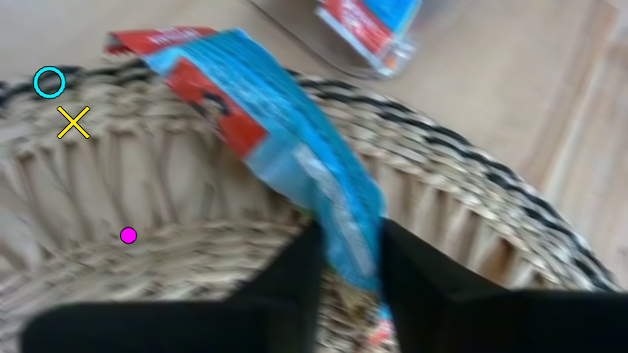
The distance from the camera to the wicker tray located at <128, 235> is 4 in.
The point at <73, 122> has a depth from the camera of 4 in.
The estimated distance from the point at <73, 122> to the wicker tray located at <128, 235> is 2 in.
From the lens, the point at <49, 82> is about 4 in away.
